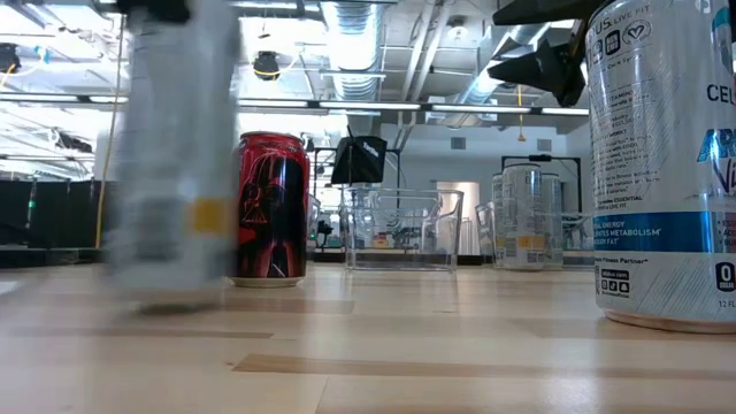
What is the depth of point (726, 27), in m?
0.334
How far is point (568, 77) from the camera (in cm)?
40.3
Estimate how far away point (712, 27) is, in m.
0.377
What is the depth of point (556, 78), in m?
0.374
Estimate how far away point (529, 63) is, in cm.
38.5
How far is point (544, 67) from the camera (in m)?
0.381
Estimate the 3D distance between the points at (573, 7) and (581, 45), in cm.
7.9
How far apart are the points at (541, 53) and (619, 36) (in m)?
0.075
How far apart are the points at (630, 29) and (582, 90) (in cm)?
7.1
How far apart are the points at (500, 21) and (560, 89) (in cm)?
10.8
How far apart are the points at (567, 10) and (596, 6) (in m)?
0.046
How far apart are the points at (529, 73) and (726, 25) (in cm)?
16.4
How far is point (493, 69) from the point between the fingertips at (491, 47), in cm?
3.3
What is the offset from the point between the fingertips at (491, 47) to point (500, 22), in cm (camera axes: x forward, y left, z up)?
-3.4, 0.3, 0.7
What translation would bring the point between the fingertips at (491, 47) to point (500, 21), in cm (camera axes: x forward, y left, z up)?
-3.6, 0.4, 0.8
